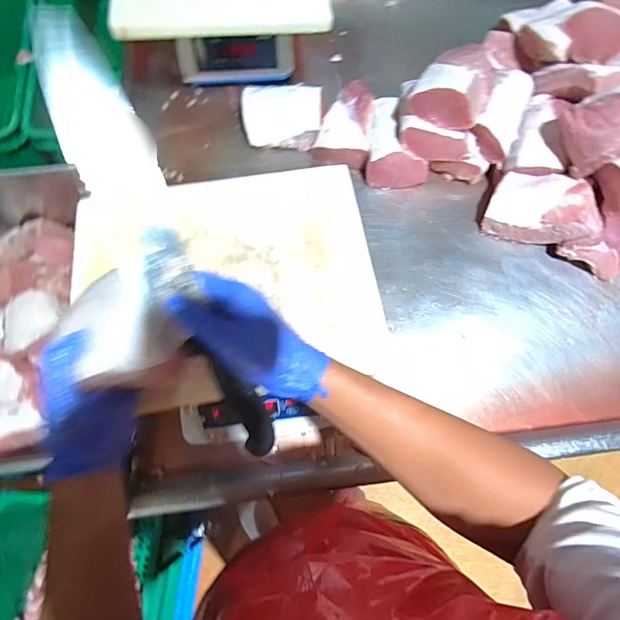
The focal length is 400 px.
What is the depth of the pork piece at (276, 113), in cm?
79.0
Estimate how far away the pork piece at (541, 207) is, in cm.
71.3
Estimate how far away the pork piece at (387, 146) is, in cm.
77.5
